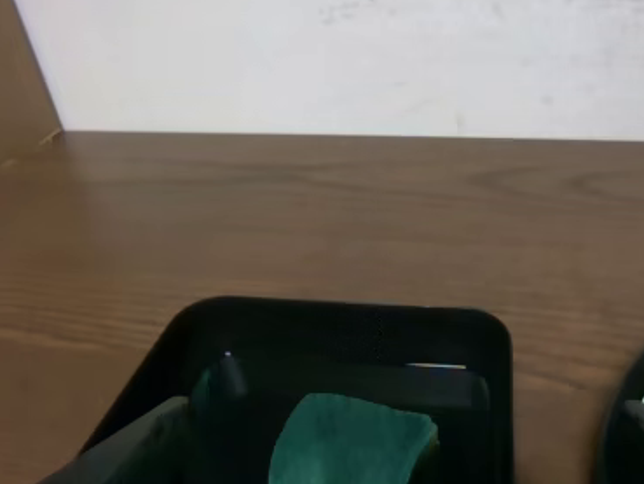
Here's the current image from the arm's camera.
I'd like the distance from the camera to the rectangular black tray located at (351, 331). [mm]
roughly 330 mm
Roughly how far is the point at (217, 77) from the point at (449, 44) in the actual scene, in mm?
roughly 259 mm
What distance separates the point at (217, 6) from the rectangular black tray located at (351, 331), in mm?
roughly 418 mm
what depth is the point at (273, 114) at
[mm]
roughly 649 mm
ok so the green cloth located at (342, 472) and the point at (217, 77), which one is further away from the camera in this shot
the point at (217, 77)
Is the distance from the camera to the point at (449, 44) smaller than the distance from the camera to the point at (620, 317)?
nope
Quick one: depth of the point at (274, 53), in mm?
roughly 608 mm
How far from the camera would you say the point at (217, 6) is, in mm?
roughly 599 mm
